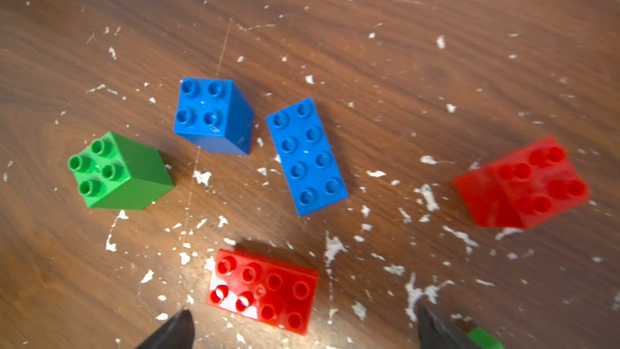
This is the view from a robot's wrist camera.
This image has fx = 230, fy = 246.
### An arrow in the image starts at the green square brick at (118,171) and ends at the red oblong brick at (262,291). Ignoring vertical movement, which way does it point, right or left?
right

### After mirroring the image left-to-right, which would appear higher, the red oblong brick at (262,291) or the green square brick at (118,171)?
the green square brick

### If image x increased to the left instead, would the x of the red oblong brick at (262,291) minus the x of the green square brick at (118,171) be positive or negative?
negative

